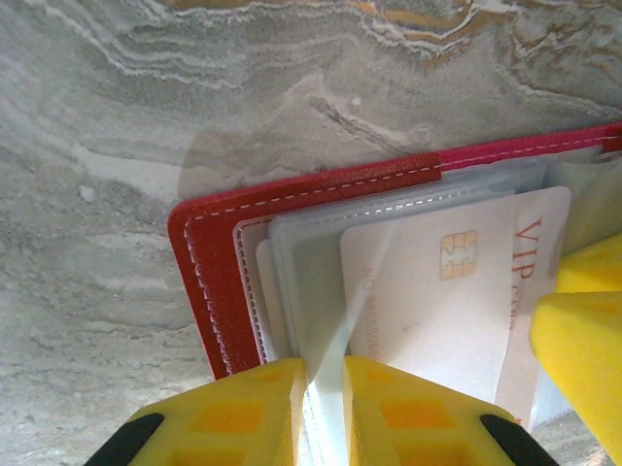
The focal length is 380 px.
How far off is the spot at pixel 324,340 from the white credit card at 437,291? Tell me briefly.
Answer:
It comes to 3 cm.
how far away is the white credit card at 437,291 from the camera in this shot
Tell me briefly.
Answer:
The white credit card at 437,291 sits about 9 cm away.
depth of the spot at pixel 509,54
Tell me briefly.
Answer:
Estimated at 8 cm.
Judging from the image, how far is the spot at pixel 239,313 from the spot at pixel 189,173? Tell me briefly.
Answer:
~3 cm
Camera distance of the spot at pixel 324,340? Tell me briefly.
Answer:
I'd estimate 9 cm.
